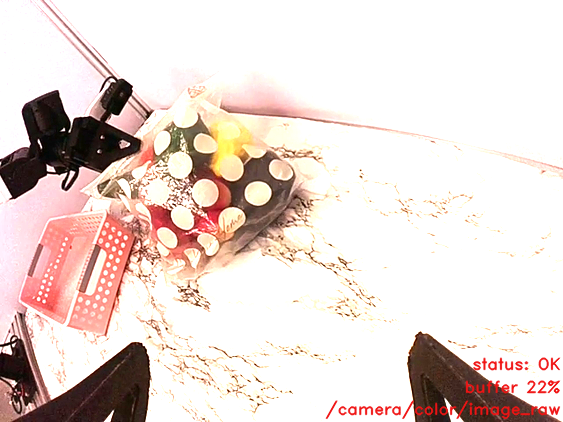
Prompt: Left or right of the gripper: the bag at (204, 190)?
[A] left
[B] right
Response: [A]

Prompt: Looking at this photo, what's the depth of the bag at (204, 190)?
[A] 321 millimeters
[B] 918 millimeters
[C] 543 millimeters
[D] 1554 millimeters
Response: [A]

